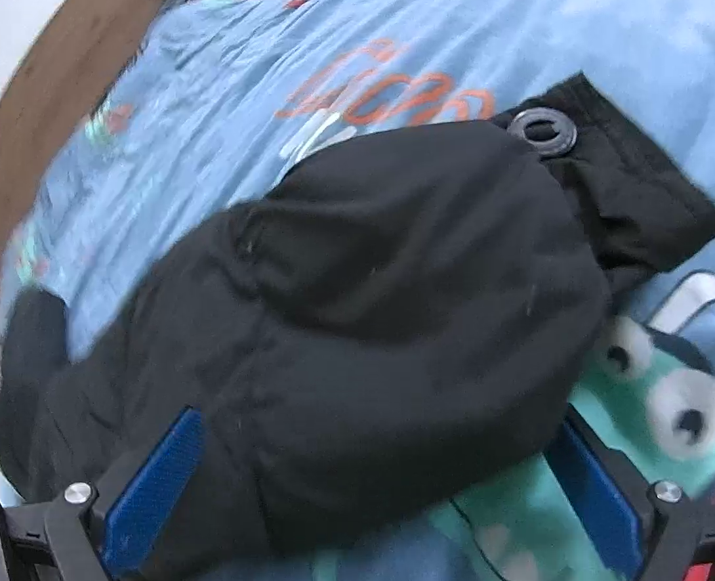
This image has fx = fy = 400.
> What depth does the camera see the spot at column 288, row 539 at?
It's roughly 121 millimetres from the lens.
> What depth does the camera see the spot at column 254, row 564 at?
It's roughly 157 millimetres from the lens.
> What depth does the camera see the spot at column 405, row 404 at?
It's roughly 99 millimetres from the lens.
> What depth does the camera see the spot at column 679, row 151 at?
It's roughly 116 millimetres from the lens.
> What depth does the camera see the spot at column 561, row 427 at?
It's roughly 95 millimetres from the lens.
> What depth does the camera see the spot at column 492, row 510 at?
It's roughly 117 millimetres from the lens.
